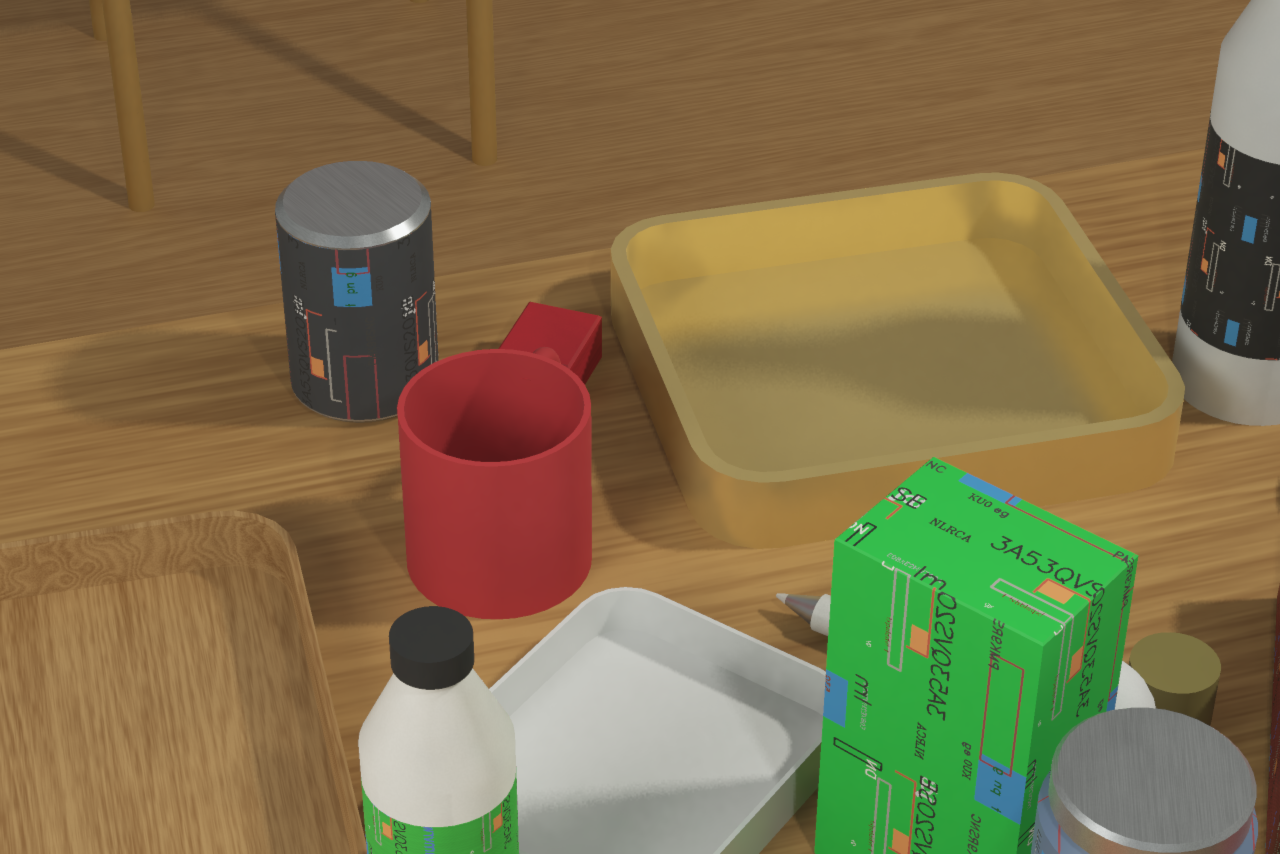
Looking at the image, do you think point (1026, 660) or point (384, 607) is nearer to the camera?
point (1026, 660)

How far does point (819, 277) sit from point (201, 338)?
0.323 metres

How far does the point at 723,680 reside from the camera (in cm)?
119.2

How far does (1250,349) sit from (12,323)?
1742mm

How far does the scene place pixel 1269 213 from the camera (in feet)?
4.164

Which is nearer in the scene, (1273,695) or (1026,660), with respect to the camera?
(1026,660)

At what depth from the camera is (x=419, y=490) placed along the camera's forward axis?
1200 millimetres

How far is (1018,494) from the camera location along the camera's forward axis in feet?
4.213

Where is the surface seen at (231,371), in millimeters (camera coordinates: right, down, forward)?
(-206, -28, 1374)

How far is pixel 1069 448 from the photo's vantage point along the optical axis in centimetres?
127.4

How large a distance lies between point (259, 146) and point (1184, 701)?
81.06 inches

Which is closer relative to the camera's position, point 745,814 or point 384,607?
point 745,814

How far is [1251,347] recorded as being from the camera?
1.315 m

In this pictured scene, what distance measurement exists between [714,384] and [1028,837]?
388 mm

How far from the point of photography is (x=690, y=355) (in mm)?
1381

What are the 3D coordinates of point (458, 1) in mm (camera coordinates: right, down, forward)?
(-221, -518, 3319)

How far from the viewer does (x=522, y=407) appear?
49.44 inches

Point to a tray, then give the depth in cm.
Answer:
(887, 353), 138.4 cm

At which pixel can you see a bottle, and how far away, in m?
(437,747), 0.974 m
